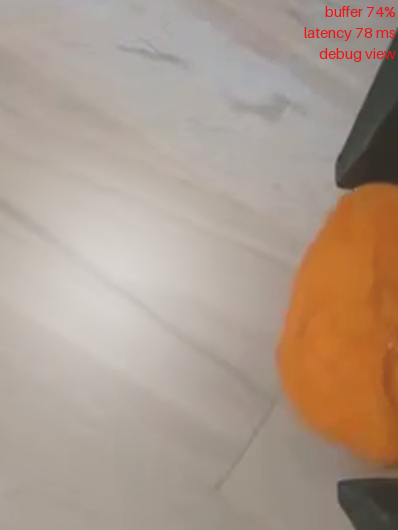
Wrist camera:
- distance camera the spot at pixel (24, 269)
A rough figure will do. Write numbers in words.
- thirteen centimetres
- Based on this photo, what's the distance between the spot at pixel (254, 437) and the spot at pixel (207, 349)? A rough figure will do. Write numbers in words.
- two centimetres
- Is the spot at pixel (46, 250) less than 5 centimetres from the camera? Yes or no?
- no
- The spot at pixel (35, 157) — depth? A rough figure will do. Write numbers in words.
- thirteen centimetres
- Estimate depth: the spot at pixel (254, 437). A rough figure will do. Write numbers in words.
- eleven centimetres
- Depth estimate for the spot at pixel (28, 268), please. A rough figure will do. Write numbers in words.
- thirteen centimetres
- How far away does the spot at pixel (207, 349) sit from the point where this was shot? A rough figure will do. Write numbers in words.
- twelve centimetres
